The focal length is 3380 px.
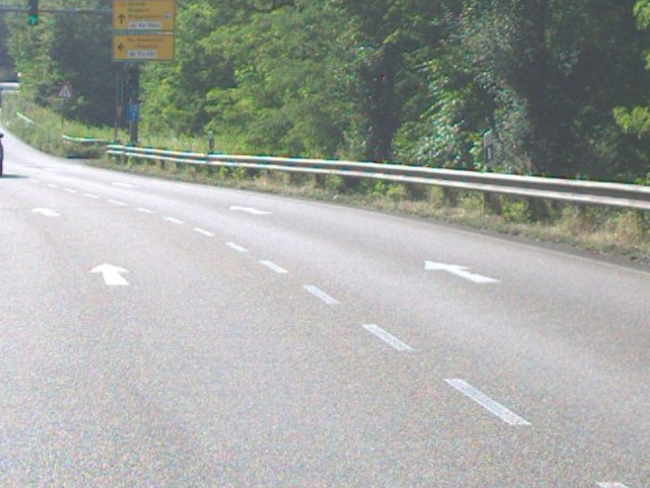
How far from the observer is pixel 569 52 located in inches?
2372

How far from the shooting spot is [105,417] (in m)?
18.0

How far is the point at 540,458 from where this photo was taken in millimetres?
15787

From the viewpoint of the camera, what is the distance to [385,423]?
17.6 meters

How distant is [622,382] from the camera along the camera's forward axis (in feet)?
66.7

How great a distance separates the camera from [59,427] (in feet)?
57.0

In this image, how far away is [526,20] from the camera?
200 feet

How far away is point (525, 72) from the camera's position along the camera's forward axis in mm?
60592
